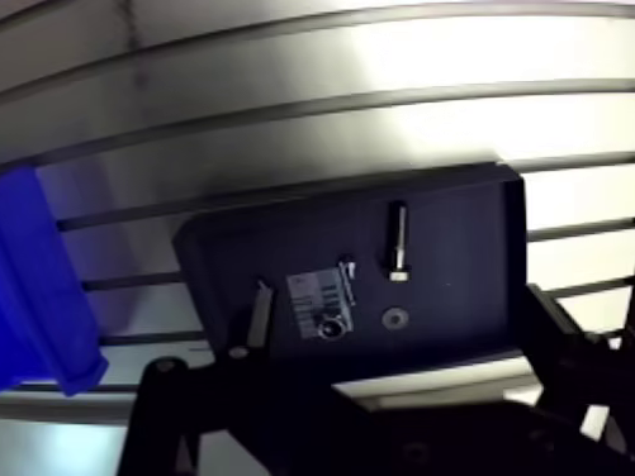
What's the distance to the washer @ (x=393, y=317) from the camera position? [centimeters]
~32.6 cm
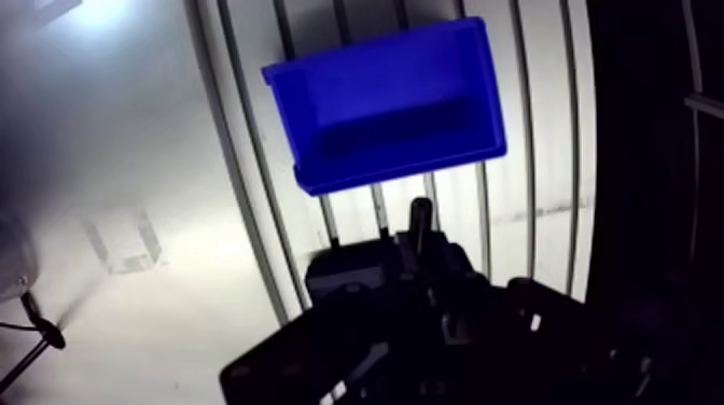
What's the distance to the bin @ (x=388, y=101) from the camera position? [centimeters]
~34.8 cm
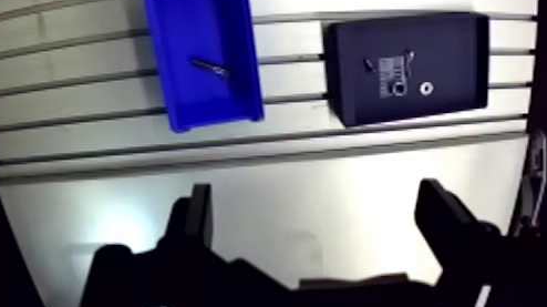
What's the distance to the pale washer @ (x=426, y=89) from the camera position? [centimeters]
~52.9 cm
